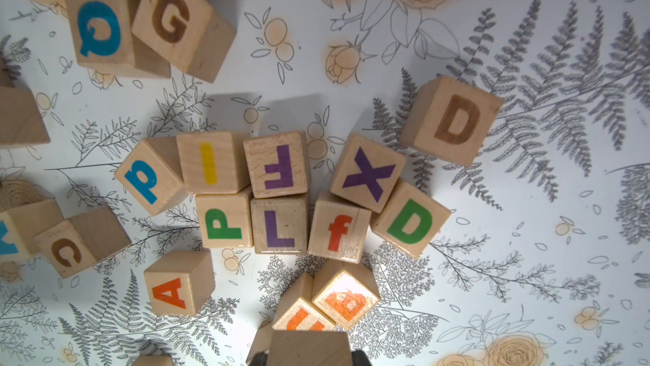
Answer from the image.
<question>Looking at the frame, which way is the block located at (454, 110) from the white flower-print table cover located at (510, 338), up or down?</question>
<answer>up</answer>
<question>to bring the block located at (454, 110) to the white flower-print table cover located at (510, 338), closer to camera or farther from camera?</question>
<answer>farther</answer>
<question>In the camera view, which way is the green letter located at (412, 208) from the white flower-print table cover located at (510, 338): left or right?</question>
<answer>left</answer>
